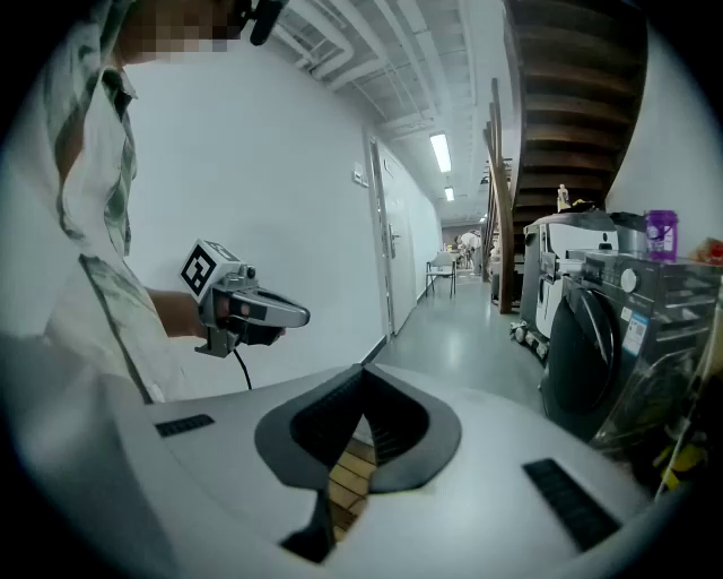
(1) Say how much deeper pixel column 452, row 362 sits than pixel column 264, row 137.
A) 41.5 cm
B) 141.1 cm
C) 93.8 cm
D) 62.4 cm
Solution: D
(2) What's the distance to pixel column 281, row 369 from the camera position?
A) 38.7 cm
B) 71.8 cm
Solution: B
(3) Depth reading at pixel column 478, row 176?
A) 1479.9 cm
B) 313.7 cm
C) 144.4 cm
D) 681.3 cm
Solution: B
